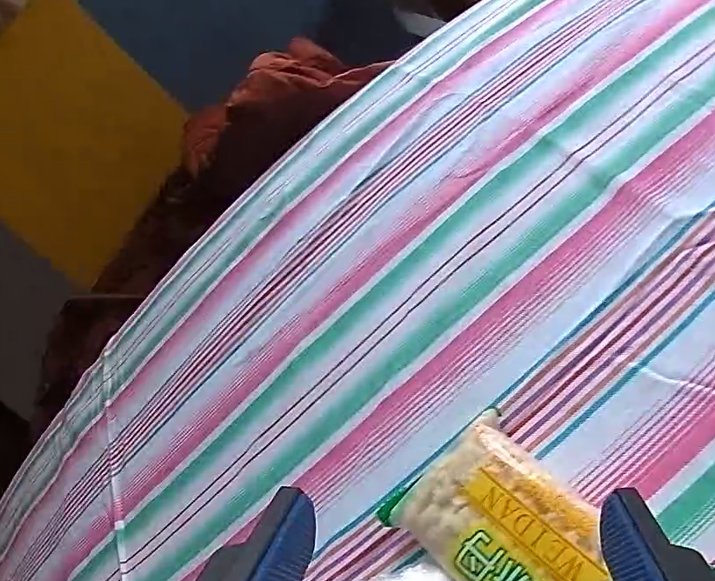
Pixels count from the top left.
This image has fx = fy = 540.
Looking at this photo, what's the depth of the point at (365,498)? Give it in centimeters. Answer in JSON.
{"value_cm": 21.8}
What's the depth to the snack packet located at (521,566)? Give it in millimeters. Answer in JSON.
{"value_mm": 143}
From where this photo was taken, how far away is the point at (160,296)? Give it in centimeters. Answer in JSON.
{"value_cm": 43.9}
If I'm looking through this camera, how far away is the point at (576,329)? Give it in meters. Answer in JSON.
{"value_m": 0.201}
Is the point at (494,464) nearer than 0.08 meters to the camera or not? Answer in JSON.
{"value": false}
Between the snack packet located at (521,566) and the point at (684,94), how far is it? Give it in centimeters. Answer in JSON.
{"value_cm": 24.2}
